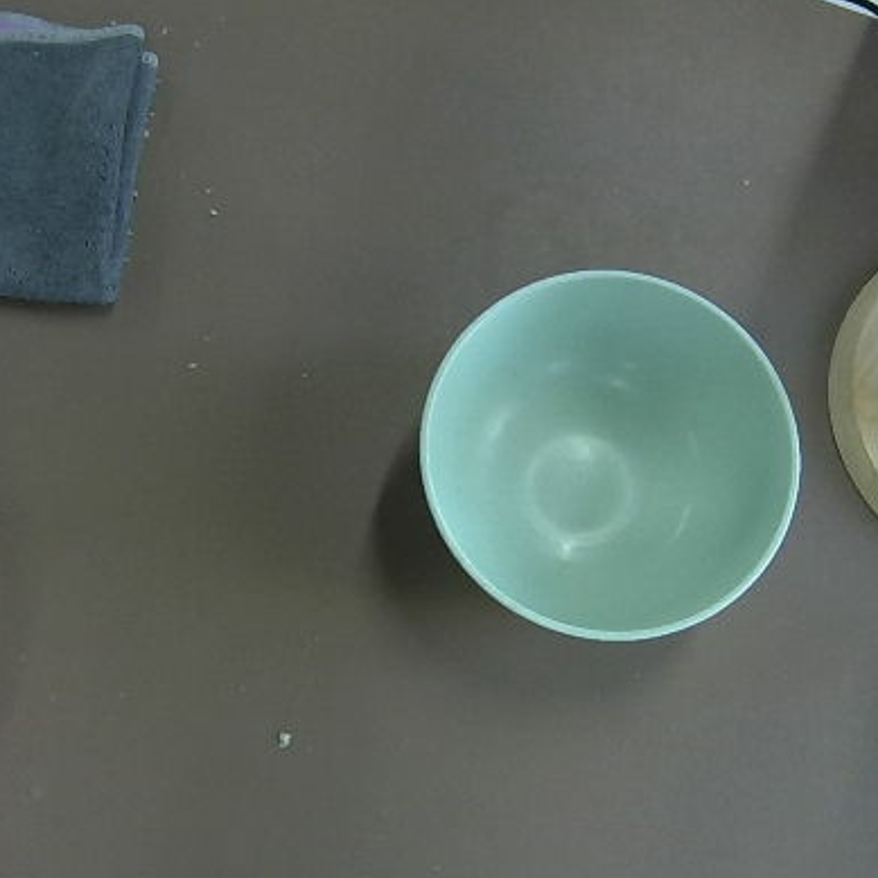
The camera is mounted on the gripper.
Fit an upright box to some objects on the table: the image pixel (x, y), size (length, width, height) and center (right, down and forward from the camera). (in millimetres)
- mint green bowl: [608, 454], [131, 128, 55], [59, 11, 402] mm

